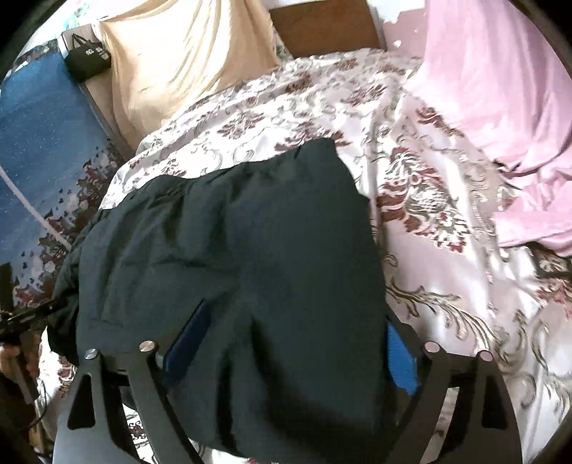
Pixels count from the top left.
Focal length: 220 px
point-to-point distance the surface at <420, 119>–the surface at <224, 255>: 468mm
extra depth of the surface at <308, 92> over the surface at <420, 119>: 250mm
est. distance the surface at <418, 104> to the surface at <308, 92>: 363mm
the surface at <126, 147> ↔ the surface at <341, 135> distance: 1509mm
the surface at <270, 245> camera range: 141mm
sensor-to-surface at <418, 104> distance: 379mm
